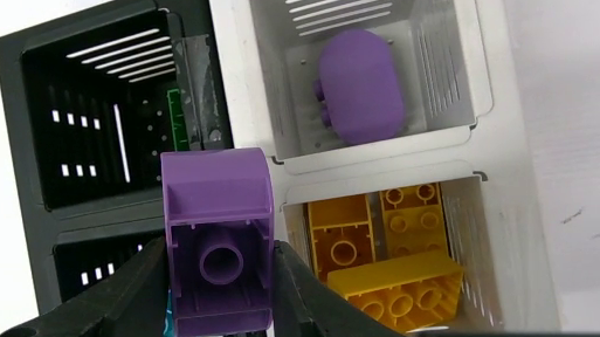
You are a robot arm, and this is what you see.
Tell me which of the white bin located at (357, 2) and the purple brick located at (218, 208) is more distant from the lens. It would be the white bin.
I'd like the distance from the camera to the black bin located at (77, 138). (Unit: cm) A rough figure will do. It's roughly 25 centimeters from the lens.
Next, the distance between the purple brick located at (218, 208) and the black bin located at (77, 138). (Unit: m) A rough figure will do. It comes to 0.14 meters.
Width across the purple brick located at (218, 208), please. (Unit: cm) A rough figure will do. 3 centimeters
